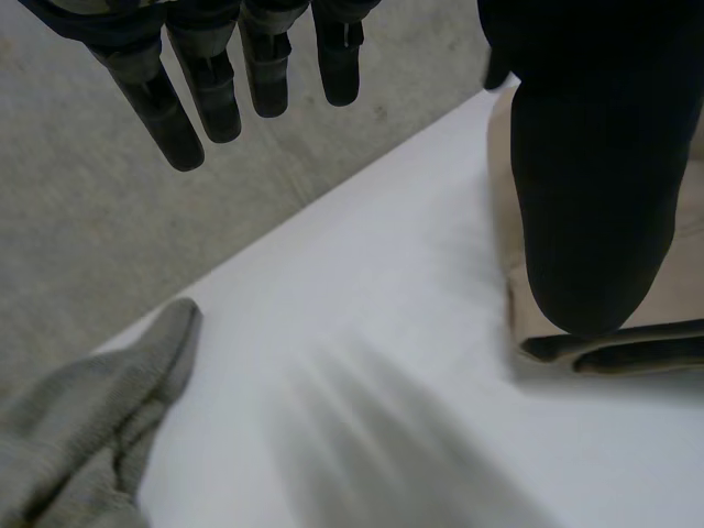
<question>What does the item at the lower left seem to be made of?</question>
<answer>It seems to be made of soft fabric.</answer>
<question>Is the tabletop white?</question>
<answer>Yes, it's white.</answer>
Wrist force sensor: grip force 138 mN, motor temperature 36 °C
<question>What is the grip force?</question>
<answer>138 mN</answer>
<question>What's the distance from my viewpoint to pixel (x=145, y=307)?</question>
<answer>About 27.9 inches</answer>
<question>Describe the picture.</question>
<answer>A robot hand with black fingers hovers over a white surface holding a grey cloth and a folded tan item, with a grey floor beyond.</answer>
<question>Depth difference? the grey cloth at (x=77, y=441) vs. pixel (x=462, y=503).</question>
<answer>About 4.2 inches</answer>
